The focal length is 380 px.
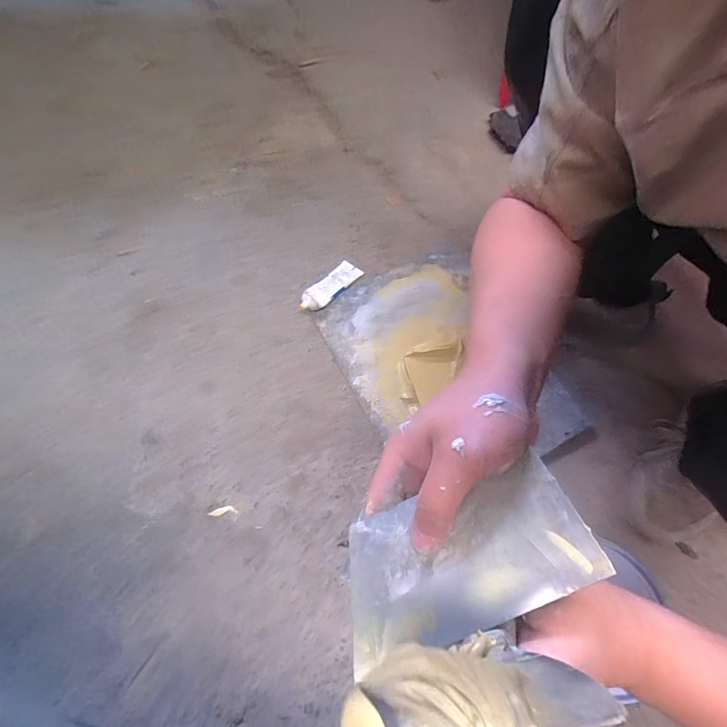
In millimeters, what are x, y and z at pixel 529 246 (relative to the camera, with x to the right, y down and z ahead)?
(145, -102, 329)

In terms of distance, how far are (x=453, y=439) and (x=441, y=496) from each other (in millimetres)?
31

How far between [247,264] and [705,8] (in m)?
0.744

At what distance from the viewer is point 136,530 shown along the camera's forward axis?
613 mm

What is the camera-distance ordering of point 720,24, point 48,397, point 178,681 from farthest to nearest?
1. point 48,397
2. point 178,681
3. point 720,24

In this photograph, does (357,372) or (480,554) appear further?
(357,372)

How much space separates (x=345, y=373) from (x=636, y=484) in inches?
19.93

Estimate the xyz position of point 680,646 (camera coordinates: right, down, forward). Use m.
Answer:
(0.182, 0.163, 0.216)

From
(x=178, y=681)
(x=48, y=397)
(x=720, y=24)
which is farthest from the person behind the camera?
(x=48, y=397)

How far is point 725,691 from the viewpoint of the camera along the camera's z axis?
20.4cm

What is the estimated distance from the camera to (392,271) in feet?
2.529

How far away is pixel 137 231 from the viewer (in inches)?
33.19

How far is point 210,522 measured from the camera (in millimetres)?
613

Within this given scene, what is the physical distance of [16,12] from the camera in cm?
87.4

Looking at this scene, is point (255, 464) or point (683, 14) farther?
point (255, 464)

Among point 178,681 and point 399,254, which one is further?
point 399,254

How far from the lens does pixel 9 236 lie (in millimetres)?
866

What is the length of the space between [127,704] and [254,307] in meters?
0.647

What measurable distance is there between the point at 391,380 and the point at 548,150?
17.29 inches

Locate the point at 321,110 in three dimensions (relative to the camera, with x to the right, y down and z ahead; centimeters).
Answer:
(-10.6, -64.3, 95.6)

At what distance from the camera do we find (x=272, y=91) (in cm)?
99.2

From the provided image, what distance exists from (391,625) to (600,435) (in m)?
0.585

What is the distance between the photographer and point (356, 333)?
0.717m
